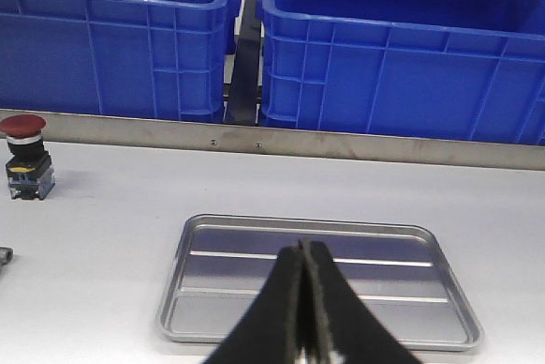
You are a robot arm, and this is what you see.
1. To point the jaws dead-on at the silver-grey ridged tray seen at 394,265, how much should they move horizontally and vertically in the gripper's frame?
It's 8.4 cm right and 16.8 cm down in the gripper's frame.
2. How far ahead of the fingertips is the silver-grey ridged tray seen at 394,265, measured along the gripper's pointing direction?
25.6 cm from the fingertips.
